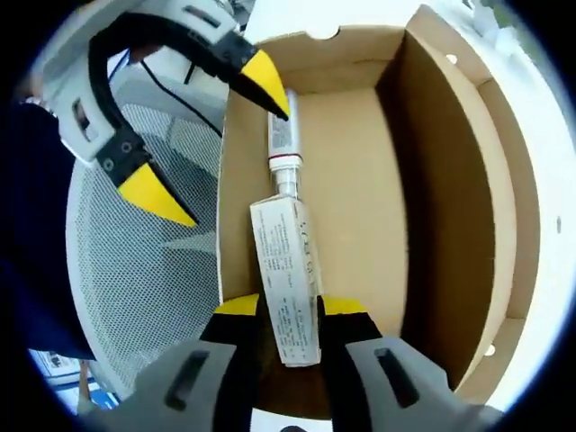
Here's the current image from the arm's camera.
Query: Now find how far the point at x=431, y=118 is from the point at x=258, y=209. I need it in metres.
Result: 0.15 metres
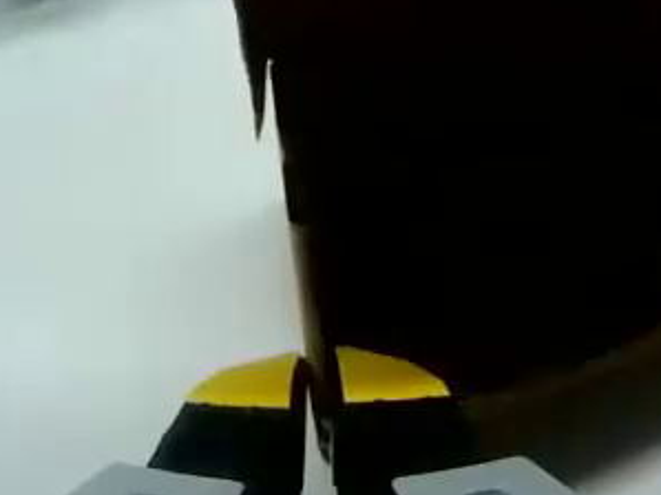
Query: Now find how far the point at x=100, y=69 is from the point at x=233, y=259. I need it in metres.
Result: 0.25 metres
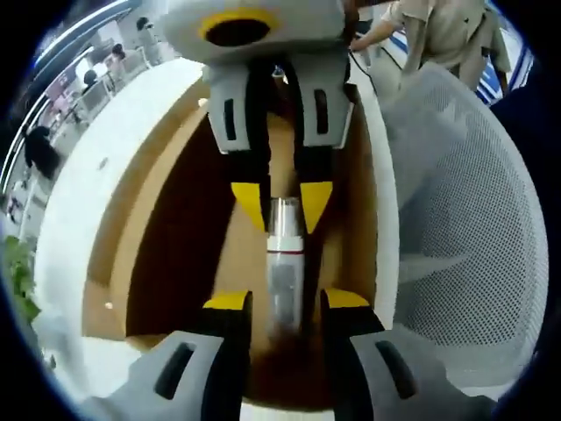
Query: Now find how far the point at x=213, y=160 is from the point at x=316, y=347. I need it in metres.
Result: 0.22 metres
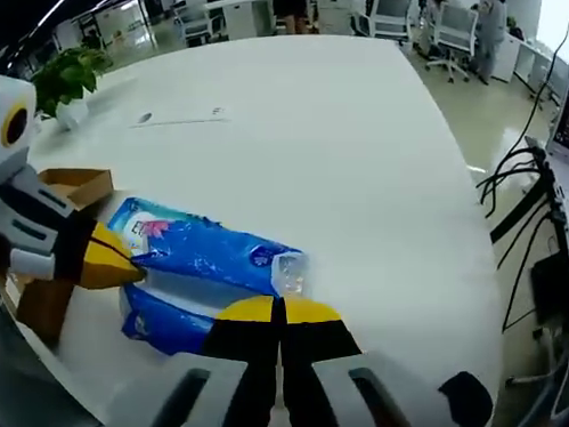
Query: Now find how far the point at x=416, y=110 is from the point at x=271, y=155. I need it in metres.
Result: 0.32 metres
